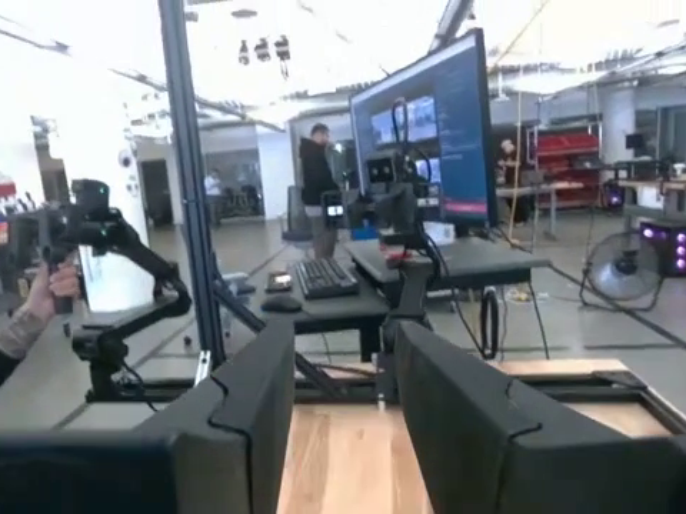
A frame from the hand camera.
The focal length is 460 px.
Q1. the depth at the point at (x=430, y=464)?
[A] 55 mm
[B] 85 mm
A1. B

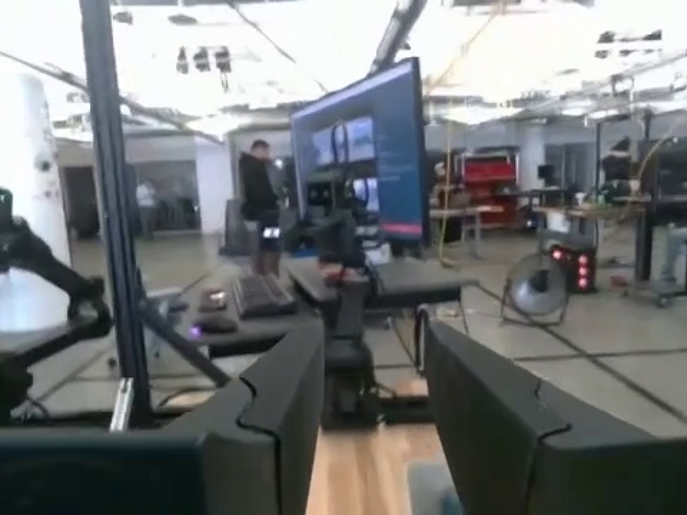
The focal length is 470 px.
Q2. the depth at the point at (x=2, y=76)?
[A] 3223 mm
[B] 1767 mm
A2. A

